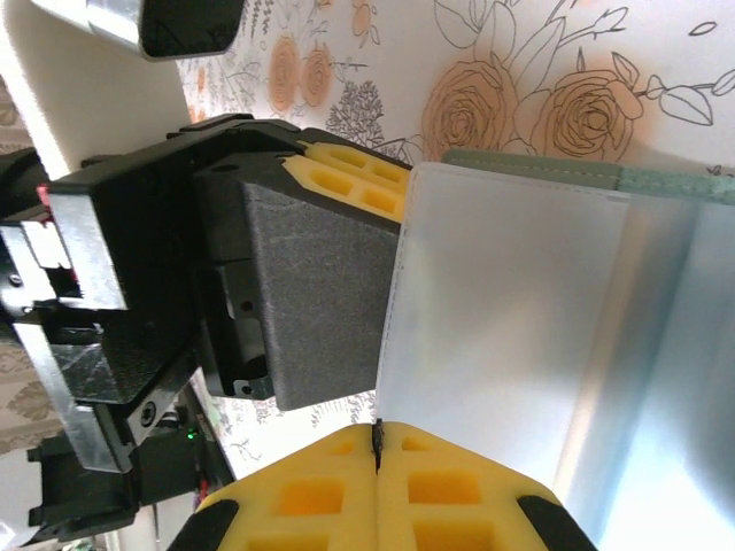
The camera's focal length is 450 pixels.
1. How far is the point at x=249, y=425 from where the picture was taken?
A) 12.6 cm B) 20.9 cm C) 34.4 cm D) 7.7 cm
C)
2. Tell me how far into the scene the point at x=159, y=452 sits, measured from the camera.
A) 67.2 cm B) 175.0 cm C) 108.5 cm D) 41.7 cm
D)
3. The point at x=710, y=238 — depth?
A) 4.4 cm B) 8.8 cm
B)
4. Need depth of the point at x=453, y=152 from the camera.
A) 22.0 cm B) 9.7 cm C) 14.6 cm
C)
5. Give the depth of the point at x=180, y=115 relative to the camera.
A) 26.4 cm B) 6.3 cm C) 12.9 cm
C)
6. Can you estimate how far the point at x=710, y=238 is from the point at x=180, y=115?
A) 13.5 cm B) 19.2 cm
A)
7. What's the camera depth reading for the point at x=548, y=238?
A) 18.4 cm B) 12.7 cm C) 8.8 cm
C)
8. Let me know the depth of the point at x=603, y=56.
A) 7.2 cm B) 10.5 cm C) 15.1 cm D) 5.0 cm
B)
